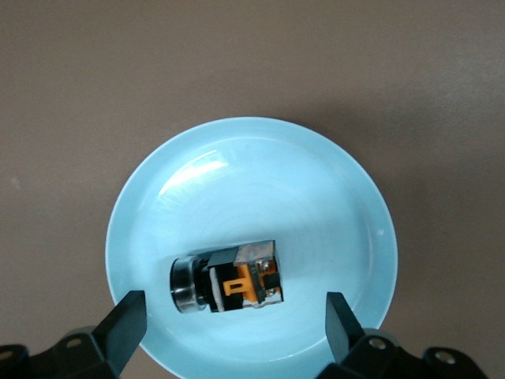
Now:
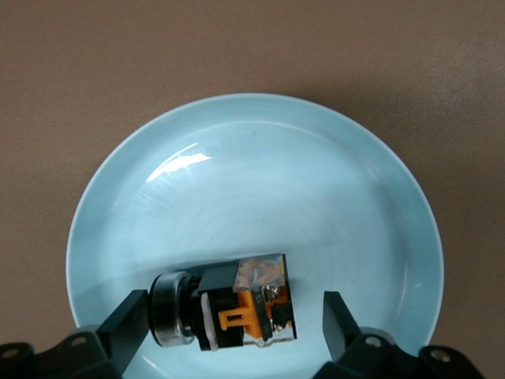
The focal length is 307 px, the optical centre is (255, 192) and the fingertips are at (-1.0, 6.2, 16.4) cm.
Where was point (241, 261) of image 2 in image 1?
[241, 246]
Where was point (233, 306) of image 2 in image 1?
[234, 277]
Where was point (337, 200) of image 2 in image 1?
[315, 197]
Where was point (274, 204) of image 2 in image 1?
[266, 200]
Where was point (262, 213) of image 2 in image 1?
[256, 208]
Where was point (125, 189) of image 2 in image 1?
[148, 194]
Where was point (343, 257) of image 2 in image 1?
[322, 241]
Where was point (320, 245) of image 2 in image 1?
[303, 233]
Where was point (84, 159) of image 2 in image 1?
[116, 171]
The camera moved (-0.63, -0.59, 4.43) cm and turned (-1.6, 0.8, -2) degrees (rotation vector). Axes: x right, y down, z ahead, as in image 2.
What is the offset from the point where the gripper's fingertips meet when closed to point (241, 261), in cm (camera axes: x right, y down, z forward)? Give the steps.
Same point in image 1: (241, 246)
Lens distortion: small
Corrected for the turn = (241, 246) rotated by (1.6, -0.8, 2) degrees = (235, 237)
Disparity in y = 237 − 261 = -24 px
Pixels from centre = 237 − 192 = 45 px
Depth = (focal length × move down − pixels from centre × move ahead) / disparity = (307 × (-0.59) − 45 × 4.43) / (-24) = (-181.13 − 199.35) / (-24) = -380.48 / (-24) = 15.9 cm
Right of the camera = (x − centre x) × depth / focal length = (241 − 255) × 15.9 / 307 = -0.7 cm
Down from the camera = (y − centre y) × depth / focal length = (261 − 192) × 15.9 / 307 = 3.6 cm
Offset = (right, down, depth) − fingertips = (-0.7, 3.6, 15.9) − (-1.0, 6.2, 16.4) = (0.3, -2.6, -0.5) cm
If I closed now, would that point be between the fingertips? no
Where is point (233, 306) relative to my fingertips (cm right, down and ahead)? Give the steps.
Same point in image 1: (234, 277)
Lens distortion: small
Corrected for the turn = (234, 277) rotated by (1.6, -0.8, 2) degrees = (227, 267)
Disparity in y = 267 − 306 = -39 px
Pixels from centre = 267 − 192 = 75 px
Depth = (focal length × move down − pixels from centre × move ahead) / disparity = (307 × (-0.59) − 75 × 4.43) / (-39) = (-181.13 − 332.25) / (-39) = -513.38 / (-39) = 13.2 cm
Right of the camera = (x − centre x) × depth / focal length = (233 − 255) × 13.2 / 307 = -0.9 cm
Down from the camera = (y − centre y) × depth / focal length = (306 − 192) × 13.2 / 307 = 4.9 cm
Offset = (right, down, depth) − fingertips = (-0.9, 4.9, 13.2) − (-1.0, 6.2, 16.4) = (0.1, -1.3, -3.2) cm
If I closed now, would that point be between the fingertips? maybe
